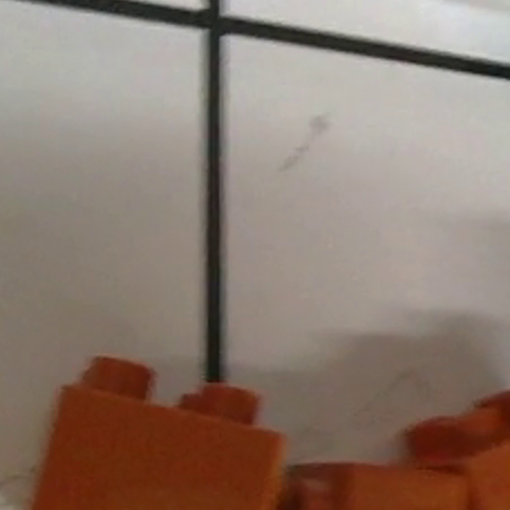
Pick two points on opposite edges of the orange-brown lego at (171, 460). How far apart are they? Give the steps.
True size ~ 3.1 cm
Edges: (49, 438), (280, 481)
Size in the image = sqrt((280 - 49)**2 + (481 - 438)**2) = 235 px
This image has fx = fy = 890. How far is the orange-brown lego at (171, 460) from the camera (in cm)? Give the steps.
Distance from the camera = focal length * true size / size in the image = 890 * 3.1 / 235 = 11.7 cm
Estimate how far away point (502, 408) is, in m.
0.156
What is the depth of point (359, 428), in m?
0.165
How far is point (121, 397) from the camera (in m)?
0.119
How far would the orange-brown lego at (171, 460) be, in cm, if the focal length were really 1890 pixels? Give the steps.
Distance from the camera = focal length * true size / size in the image = 1890 * 3.1 / 235 = 24.9 cm
